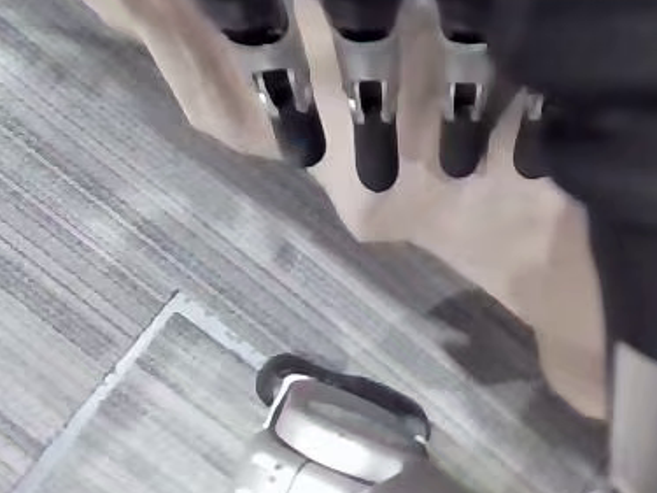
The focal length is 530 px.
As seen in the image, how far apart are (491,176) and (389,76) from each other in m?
0.05

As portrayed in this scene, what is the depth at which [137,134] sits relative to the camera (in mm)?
580

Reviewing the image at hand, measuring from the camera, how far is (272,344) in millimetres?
557

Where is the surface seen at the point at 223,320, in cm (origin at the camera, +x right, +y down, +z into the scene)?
(-10.1, 7.3, 56.3)

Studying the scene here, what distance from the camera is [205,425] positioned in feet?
1.83

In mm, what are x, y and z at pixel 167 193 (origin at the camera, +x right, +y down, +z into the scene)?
(-157, -53, 575)

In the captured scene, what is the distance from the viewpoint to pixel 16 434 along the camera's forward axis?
1.902 feet

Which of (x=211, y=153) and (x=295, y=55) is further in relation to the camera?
(x=211, y=153)

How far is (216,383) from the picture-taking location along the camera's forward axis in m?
0.56

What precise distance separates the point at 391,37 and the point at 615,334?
0.338 feet

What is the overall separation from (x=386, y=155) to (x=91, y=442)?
513mm

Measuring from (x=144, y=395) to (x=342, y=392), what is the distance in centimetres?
19.2

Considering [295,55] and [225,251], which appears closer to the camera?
[295,55]

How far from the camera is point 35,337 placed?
22.90 inches

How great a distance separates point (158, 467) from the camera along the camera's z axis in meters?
0.56

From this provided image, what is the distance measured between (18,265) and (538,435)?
548 millimetres

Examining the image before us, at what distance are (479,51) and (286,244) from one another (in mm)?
451

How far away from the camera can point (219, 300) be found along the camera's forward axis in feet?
1.85

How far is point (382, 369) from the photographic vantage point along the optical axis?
54.5 cm

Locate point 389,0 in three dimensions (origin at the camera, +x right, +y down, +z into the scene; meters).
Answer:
(0.009, -0.035, 0.075)
